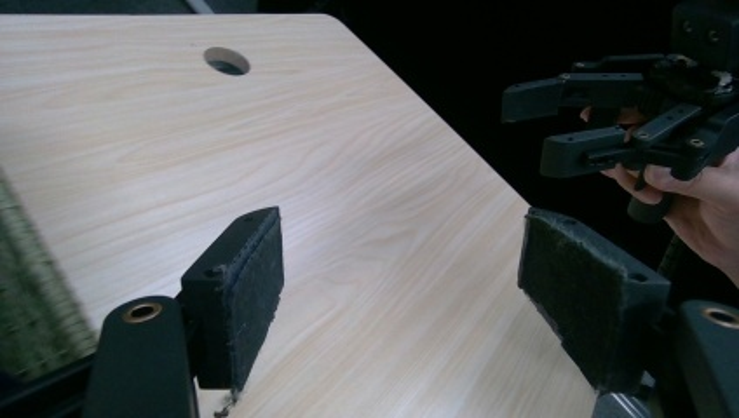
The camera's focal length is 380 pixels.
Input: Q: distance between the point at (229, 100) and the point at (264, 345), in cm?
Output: roughly 25.2 centimetres
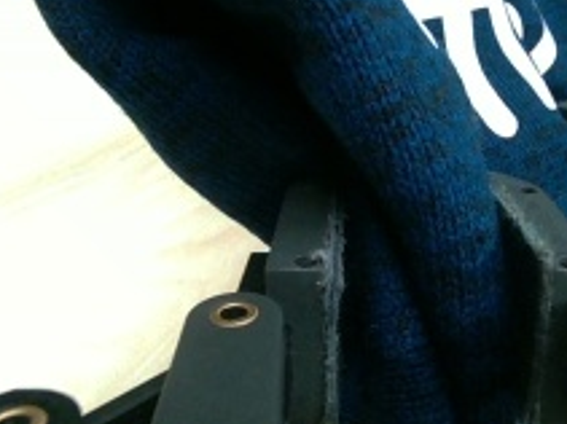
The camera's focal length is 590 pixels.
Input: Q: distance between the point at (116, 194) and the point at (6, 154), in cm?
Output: roughly 4.9 centimetres
